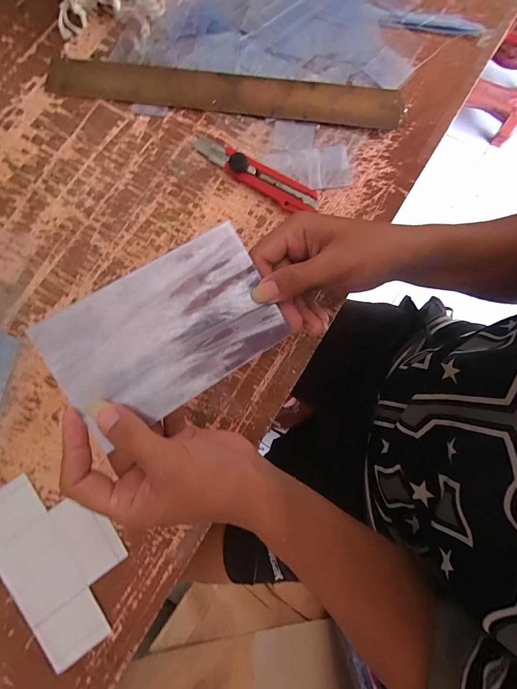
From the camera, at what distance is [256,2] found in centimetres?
38.3

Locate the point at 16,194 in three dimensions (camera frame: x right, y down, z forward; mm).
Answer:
(-287, -180, 365)

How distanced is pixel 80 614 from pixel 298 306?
13.51 inches

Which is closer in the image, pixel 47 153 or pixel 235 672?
pixel 47 153

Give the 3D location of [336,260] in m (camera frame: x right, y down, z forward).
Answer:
(0.060, -0.066, 0.237)

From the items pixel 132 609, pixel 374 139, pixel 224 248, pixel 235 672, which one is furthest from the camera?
pixel 235 672

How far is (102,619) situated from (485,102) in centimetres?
183.4

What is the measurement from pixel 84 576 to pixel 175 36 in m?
0.615

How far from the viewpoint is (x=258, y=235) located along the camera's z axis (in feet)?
1.156

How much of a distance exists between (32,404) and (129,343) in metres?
0.179

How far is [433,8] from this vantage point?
1.301 ft

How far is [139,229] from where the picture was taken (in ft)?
1.168

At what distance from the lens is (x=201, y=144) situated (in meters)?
0.367

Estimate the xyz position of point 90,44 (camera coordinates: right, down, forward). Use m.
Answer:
(-0.221, -0.397, 0.392)

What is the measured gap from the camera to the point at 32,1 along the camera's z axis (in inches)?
15.89

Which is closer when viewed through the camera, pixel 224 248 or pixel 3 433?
pixel 224 248

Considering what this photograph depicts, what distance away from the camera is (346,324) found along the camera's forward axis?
51.5cm

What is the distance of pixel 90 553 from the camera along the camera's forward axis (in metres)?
0.311

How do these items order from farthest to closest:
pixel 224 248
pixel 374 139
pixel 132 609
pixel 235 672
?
pixel 235 672 > pixel 374 139 > pixel 132 609 > pixel 224 248

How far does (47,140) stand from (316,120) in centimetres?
33.0

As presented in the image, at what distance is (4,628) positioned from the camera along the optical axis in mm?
306

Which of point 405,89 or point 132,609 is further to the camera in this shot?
point 405,89
